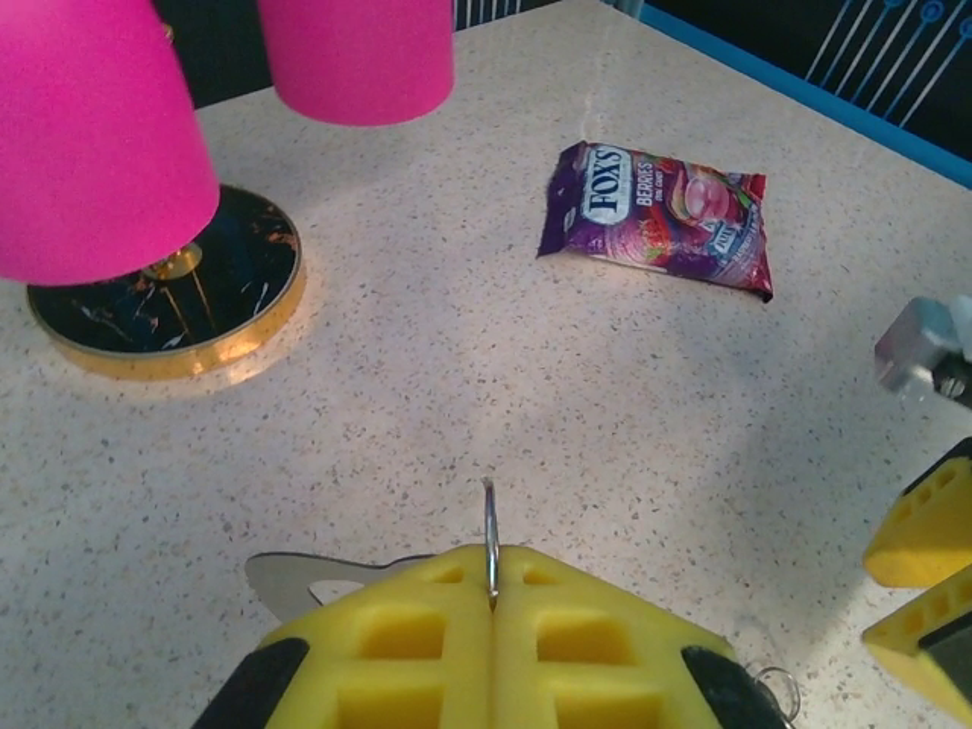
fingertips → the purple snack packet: 15 inches
